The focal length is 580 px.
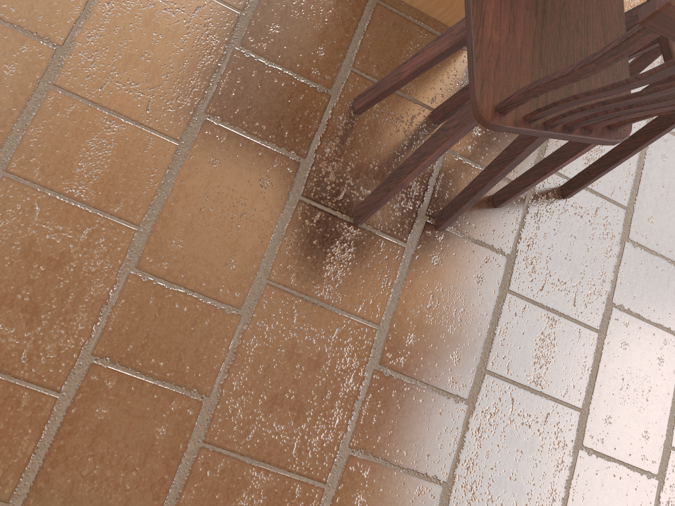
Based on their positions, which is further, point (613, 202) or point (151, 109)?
point (613, 202)

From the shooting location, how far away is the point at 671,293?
2307mm

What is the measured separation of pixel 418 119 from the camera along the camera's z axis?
2.11m

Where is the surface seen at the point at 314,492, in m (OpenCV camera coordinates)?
(-0.07, 0.73, 1.78)

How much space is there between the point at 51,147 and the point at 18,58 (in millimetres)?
289

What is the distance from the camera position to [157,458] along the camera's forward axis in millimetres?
1665

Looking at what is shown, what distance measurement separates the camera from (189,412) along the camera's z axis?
1712mm

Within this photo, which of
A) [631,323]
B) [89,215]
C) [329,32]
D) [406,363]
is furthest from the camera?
[631,323]

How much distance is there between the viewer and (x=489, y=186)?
5.59 ft

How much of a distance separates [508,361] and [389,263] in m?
0.55

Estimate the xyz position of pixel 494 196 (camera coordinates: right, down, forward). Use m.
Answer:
(0.57, -0.21, 2.14)

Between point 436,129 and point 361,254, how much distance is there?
22.0 inches

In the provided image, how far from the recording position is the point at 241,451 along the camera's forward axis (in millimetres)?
1735

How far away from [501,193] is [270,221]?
0.84m

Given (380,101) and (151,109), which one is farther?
(380,101)

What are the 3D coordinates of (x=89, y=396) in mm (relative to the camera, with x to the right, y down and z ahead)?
(-697, 403, 1642)

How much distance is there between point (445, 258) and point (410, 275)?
15 cm

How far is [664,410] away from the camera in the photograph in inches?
86.6

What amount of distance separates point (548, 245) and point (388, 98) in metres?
0.81

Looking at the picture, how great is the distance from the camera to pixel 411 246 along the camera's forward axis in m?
2.01

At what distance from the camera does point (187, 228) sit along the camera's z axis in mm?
1801

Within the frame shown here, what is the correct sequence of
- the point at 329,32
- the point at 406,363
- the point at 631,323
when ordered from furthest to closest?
the point at 631,323, the point at 329,32, the point at 406,363

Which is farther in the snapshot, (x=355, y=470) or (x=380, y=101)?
(x=380, y=101)
